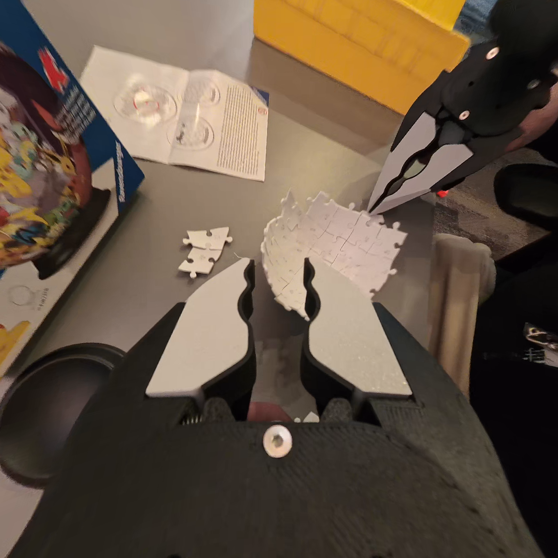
Q: In this picture, how far from the camera is the spot at pixel (101,82)? Tell me briefly.
A: Depth: 10.3 in.
Q: i need the depth for the spot at pixel (318,14)
Answer in a sentence.
A: The depth is 11.8 in.
Q: Work out how far the spot at pixel (114,285) is from the camera's viewpoint. Tell me briefly.
A: 7.9 in, roughly.
Q: closest to cam between the spot at pixel (141,303) and the spot at pixel (482,8)? Tell me briefly.
A: Going with the spot at pixel (141,303).
